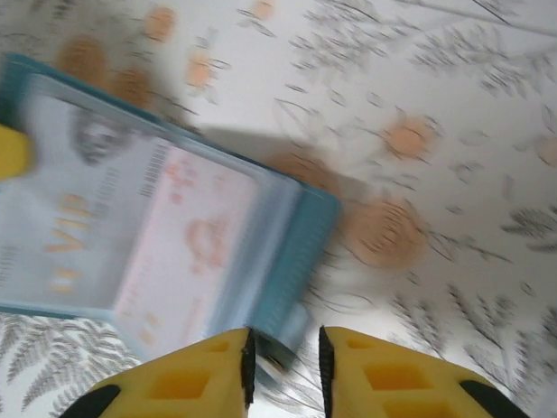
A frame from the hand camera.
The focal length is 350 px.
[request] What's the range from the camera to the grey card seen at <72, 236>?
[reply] 0.151 meters.
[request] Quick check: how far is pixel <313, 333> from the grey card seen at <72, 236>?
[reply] 0.110 meters.
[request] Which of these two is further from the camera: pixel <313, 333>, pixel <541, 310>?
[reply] Pixel <313, 333>.
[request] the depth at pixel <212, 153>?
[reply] 0.144 meters.
